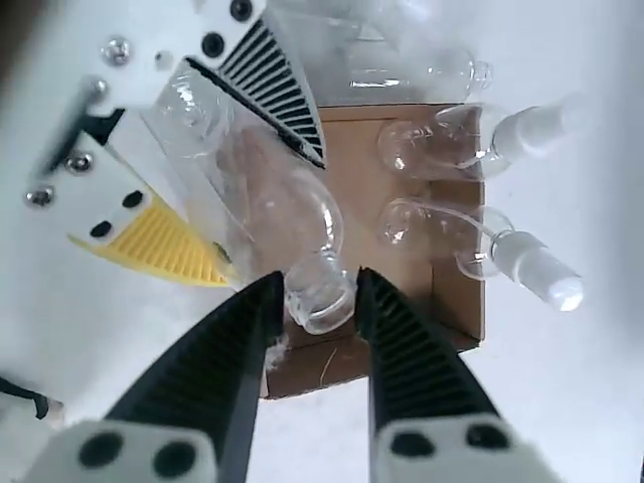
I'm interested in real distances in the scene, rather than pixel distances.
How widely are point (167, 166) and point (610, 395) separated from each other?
1.449 feet

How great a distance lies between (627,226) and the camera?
41.9 cm

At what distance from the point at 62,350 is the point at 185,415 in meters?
0.234

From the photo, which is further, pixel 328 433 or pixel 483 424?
pixel 328 433

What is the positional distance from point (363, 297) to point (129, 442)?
0.071m

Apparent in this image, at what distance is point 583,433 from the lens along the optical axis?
42.1 centimetres

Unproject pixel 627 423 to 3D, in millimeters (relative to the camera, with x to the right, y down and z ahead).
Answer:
(303, 183, 443)

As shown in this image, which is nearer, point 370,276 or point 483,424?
point 483,424

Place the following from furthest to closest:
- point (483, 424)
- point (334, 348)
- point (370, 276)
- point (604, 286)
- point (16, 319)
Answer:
point (604, 286)
point (334, 348)
point (16, 319)
point (370, 276)
point (483, 424)

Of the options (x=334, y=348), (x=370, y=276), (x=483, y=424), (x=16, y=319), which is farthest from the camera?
(x=334, y=348)

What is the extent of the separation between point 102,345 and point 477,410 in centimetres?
25.9

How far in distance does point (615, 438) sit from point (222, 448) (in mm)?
499

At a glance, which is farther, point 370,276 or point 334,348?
point 334,348

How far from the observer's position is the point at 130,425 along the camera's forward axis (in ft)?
0.247

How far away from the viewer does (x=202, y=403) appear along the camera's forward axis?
0.086m

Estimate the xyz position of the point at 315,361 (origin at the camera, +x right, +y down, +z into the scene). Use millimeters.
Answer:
(-1, 85, 308)

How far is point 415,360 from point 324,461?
0.863ft

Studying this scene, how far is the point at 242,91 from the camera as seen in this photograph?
153 mm

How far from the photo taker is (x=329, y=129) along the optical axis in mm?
309

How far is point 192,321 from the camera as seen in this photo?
0.306 m

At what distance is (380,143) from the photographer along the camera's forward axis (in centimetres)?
32.3

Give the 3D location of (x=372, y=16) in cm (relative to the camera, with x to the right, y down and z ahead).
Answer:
(3.8, -14.8, 31.0)

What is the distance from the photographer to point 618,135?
1.330 ft
